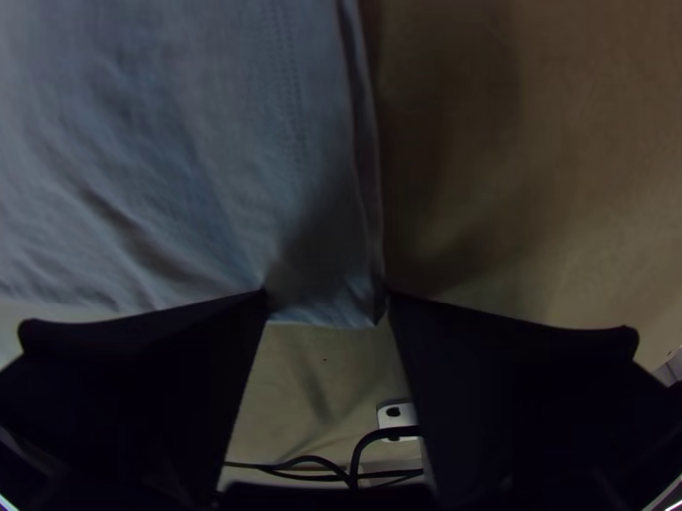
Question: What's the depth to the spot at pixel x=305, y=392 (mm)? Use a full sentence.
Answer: The estimated depth of the spot at pixel x=305, y=392 from the camera is 153 mm.

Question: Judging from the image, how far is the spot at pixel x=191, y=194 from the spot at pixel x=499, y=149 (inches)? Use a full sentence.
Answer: The vector from the spot at pixel x=191, y=194 to the spot at pixel x=499, y=149 has a length of 3.7 in.

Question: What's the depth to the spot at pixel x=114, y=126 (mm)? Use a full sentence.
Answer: The distance from the camera to the spot at pixel x=114, y=126 is 78 mm.

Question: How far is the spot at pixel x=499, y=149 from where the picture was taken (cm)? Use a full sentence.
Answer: Measured from the camera, the spot at pixel x=499, y=149 is 8.5 cm away.

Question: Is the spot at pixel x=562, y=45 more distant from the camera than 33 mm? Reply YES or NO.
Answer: YES

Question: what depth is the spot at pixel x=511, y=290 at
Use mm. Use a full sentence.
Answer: In camera coordinates, the spot at pixel x=511, y=290 has a depth of 116 mm.

